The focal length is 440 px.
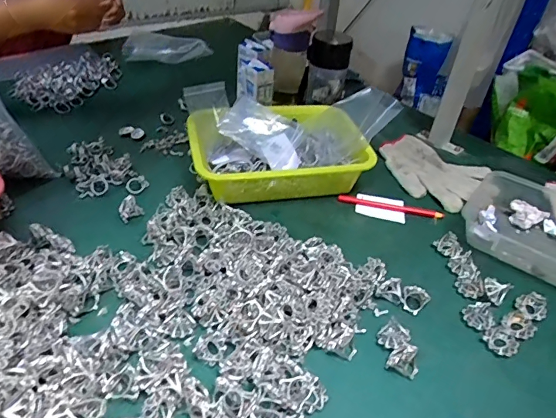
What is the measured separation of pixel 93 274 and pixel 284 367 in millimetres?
244

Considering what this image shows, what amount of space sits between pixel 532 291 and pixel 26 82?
0.95 meters

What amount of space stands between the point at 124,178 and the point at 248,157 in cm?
19.7

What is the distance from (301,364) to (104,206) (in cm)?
37.4

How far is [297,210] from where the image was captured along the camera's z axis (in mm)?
669

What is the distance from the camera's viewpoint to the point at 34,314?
1.416ft

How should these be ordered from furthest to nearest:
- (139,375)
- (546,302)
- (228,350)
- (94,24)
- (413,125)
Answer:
(413,125) > (94,24) > (546,302) > (228,350) > (139,375)

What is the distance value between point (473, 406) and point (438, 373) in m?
0.04

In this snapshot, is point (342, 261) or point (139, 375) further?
point (342, 261)

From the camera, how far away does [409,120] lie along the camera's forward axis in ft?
3.11

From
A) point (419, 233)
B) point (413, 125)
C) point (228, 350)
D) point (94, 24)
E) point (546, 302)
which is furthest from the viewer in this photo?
point (413, 125)

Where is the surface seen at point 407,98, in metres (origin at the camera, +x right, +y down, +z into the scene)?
(0.807, -0.686, 2.736)

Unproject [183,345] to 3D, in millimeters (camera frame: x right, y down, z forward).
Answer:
(-101, 145, 467)

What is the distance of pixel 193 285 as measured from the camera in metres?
0.51

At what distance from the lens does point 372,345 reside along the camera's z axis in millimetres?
485

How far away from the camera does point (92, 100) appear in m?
0.87

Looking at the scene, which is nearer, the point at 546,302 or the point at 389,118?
the point at 546,302

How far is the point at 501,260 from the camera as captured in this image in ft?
2.00

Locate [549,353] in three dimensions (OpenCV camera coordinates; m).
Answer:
(0.306, 0.162, 0.495)

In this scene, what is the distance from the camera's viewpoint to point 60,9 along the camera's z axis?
692 mm

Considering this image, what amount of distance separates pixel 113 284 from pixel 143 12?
7.070 feet

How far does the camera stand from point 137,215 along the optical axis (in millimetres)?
618

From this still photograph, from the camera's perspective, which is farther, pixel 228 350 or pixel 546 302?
pixel 546 302
